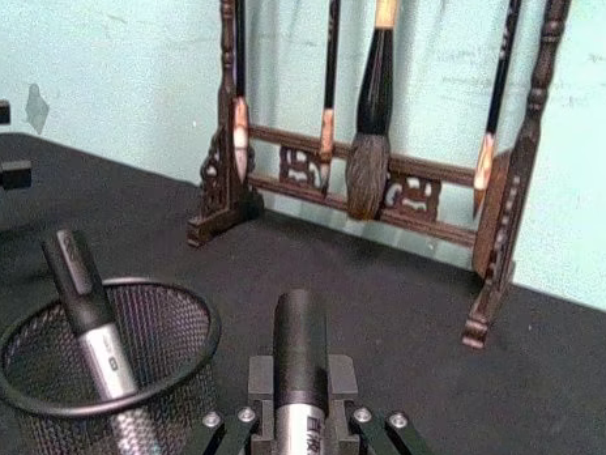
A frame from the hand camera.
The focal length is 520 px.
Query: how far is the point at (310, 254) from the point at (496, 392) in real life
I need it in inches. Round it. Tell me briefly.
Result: About 8 inches, straight-line.
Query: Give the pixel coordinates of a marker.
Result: (301, 382)
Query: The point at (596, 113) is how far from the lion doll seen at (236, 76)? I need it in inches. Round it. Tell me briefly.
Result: I'd need a view that shows the lion doll, and this one doesn't.
